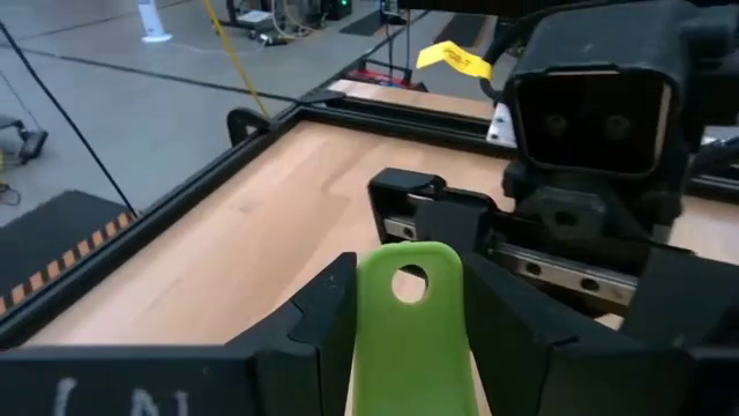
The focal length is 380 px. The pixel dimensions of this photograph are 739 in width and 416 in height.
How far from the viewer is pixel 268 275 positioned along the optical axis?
338mm

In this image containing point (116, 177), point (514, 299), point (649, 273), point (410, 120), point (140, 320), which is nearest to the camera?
point (514, 299)

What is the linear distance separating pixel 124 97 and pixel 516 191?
3318 mm

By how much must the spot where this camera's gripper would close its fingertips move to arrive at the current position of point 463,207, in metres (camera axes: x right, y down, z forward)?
(0.026, -0.021, 0.037)

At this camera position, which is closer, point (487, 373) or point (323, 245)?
point (487, 373)

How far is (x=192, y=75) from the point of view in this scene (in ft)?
10.106

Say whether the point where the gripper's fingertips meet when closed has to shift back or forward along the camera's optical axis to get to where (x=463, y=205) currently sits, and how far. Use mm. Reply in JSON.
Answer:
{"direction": "forward", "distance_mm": 39}

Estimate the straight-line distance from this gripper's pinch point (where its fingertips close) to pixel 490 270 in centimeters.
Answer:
2.6

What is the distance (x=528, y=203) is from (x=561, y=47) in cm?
5.6

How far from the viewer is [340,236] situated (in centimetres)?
37.8

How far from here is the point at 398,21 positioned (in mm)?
923

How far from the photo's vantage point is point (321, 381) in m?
0.064

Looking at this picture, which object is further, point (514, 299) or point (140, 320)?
point (140, 320)

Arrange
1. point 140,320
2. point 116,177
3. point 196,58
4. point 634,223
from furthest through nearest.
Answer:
1. point 196,58
2. point 116,177
3. point 140,320
4. point 634,223

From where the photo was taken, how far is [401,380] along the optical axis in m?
0.093

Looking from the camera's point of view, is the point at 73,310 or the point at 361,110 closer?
the point at 73,310

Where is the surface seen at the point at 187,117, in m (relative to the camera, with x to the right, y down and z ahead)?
(-1.239, -0.633, 2.492)

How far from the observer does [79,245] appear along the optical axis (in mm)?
1479

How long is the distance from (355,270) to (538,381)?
0.047 metres

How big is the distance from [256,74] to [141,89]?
2.879 ft

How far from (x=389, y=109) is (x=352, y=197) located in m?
0.208

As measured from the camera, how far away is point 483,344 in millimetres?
85

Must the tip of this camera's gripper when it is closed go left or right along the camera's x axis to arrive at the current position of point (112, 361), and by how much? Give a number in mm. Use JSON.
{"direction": "left", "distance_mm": 35}

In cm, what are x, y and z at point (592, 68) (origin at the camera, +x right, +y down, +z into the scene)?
(6.6, -4.3, 11.1)

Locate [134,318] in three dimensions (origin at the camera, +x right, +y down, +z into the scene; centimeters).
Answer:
(-19.3, 8.6, 30.1)

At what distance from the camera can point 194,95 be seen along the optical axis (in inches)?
109.74

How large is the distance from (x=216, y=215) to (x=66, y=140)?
8.311ft
